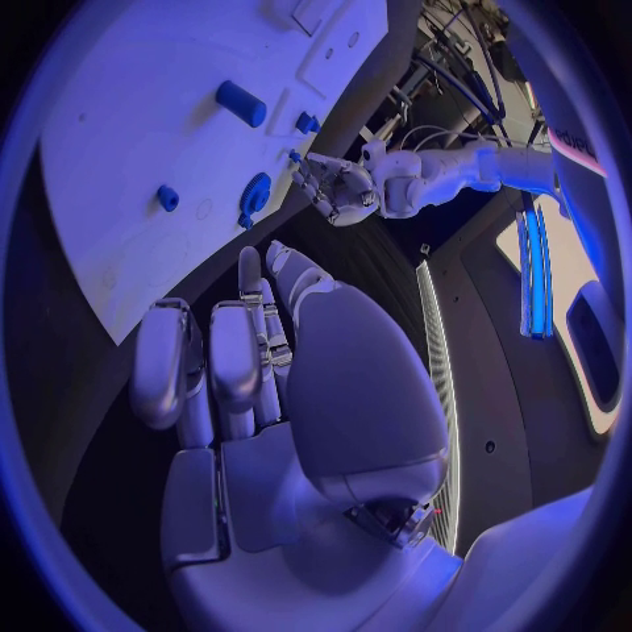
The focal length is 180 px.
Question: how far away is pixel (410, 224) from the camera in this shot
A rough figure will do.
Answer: 238 centimetres

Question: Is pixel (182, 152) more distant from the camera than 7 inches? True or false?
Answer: false

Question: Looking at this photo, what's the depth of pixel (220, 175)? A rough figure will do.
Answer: 16 centimetres

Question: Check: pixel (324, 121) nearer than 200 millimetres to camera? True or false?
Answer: false

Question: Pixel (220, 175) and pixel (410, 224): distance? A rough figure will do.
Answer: 294 centimetres

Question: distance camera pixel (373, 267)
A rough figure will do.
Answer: 155 centimetres

